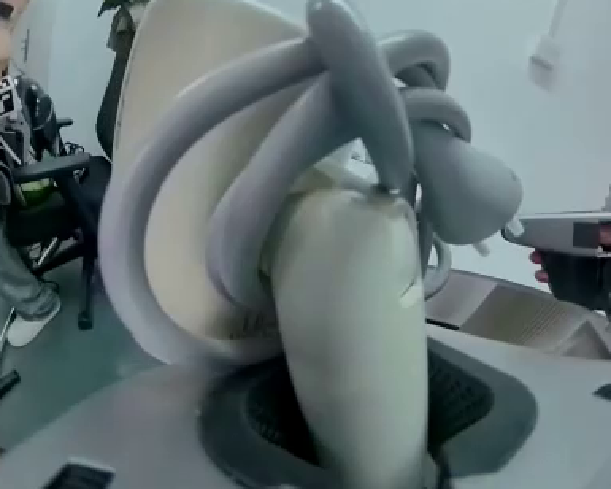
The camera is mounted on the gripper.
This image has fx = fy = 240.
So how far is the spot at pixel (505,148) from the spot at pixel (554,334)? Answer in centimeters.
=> 62.2 centimeters
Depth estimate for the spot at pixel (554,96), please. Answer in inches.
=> 16.5 inches
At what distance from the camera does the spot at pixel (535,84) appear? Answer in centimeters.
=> 43.5 centimeters
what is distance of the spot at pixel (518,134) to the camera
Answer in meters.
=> 0.546 meters
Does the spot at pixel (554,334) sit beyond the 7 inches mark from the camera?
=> Yep
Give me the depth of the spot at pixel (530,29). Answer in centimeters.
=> 34.5 centimeters
